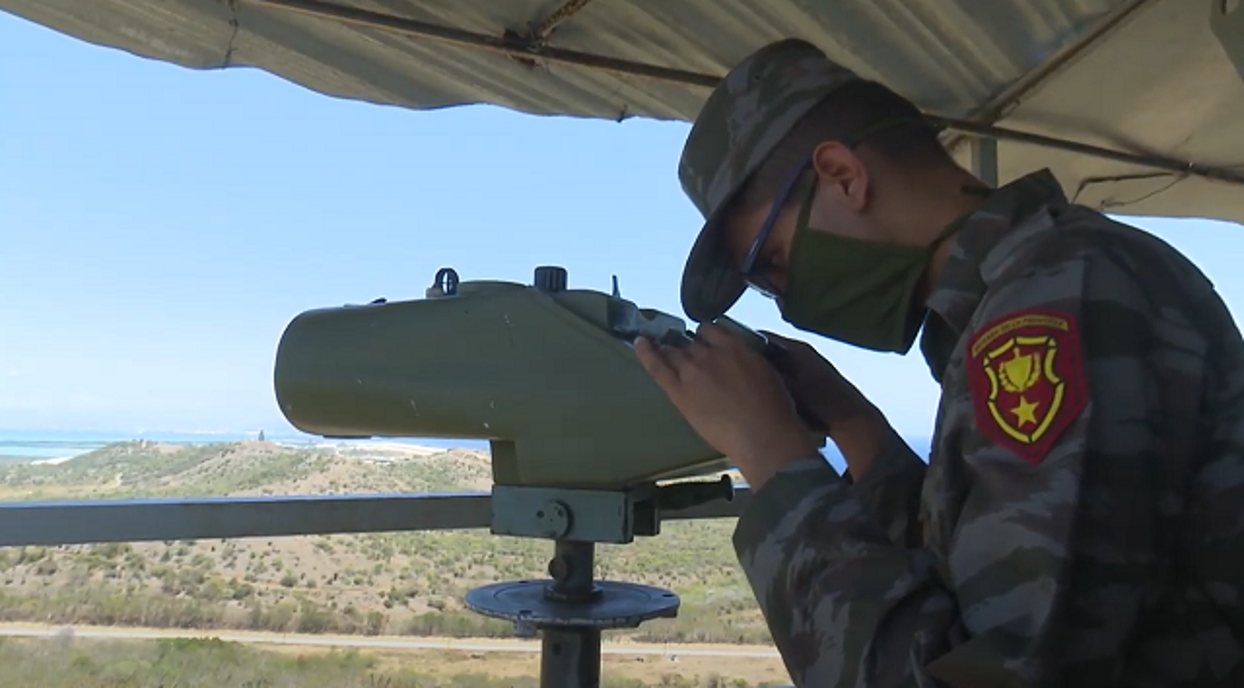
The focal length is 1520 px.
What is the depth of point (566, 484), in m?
1.51
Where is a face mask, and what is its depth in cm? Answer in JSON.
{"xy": [856, 286], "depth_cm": 126.0}
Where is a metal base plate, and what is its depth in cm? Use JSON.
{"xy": [574, 613], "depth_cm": 155.6}
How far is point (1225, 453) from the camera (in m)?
1.05
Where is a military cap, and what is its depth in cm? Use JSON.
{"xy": [743, 152], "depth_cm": 130.4}
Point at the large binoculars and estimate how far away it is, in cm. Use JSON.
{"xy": [500, 379], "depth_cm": 148.4}
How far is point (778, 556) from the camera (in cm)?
112.0
